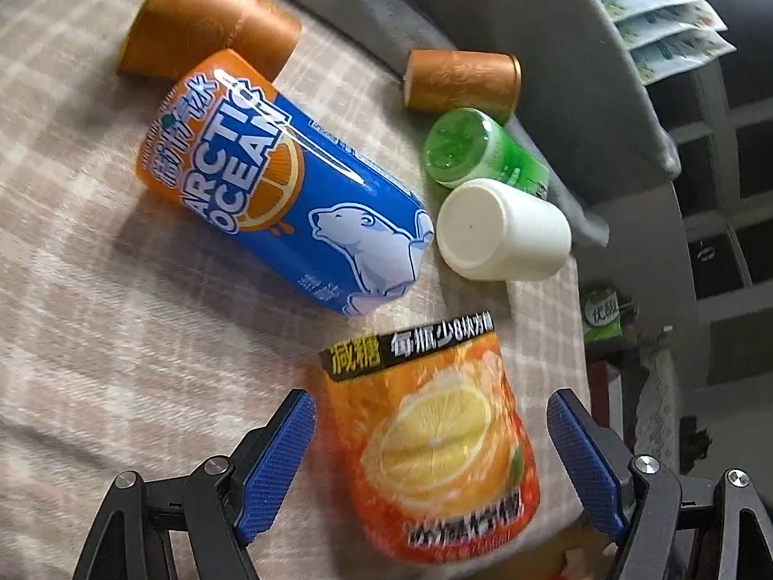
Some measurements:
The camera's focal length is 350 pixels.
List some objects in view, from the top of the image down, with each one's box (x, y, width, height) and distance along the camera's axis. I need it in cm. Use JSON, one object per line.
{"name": "brown paper cup", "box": [404, 50, 117, 73], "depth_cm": 23.0}
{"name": "orange lemon drink bottle", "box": [136, 50, 298, 265], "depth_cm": 9.5}
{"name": "green transparent bottle", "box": [422, 108, 127, 92], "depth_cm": 24.0}
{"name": "orange lemon drink bottle", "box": [321, 312, 219, 251], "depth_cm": 11.3}

